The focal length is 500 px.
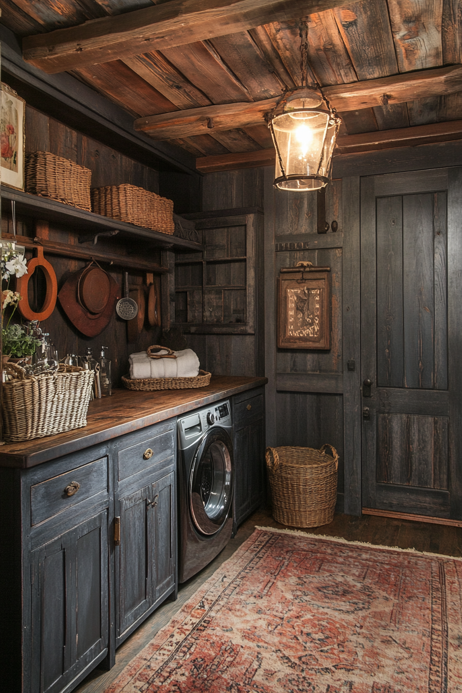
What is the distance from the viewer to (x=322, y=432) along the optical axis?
3.63m

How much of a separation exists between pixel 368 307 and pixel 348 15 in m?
1.85

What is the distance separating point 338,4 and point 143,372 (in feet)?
6.62

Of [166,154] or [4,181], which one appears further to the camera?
[166,154]

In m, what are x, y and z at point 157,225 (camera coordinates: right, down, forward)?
(-0.46, -0.76, 3.15)

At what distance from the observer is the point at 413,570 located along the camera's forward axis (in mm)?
2701

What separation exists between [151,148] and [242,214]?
2.58ft

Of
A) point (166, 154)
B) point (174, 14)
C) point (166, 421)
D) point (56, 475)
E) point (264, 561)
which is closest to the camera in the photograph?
point (56, 475)

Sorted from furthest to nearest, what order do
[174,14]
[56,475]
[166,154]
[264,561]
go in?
[166,154] > [264,561] > [174,14] > [56,475]

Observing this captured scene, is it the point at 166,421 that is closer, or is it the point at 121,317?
the point at 166,421

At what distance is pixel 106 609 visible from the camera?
189 centimetres

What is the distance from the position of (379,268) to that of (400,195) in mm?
507

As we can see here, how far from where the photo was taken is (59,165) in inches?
93.8

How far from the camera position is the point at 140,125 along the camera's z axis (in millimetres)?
3031

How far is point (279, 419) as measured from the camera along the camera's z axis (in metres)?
3.75

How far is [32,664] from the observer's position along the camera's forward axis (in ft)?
5.04

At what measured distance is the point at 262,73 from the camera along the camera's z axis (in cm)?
257

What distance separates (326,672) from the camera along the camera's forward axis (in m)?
1.91

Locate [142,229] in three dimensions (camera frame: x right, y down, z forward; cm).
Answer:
(-53, -70, 299)

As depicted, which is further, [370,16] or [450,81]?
[450,81]

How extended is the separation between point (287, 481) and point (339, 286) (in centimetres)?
139

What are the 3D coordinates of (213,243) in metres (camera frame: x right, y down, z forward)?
(-0.13, -0.78, 3.77)

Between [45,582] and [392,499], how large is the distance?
8.37 feet
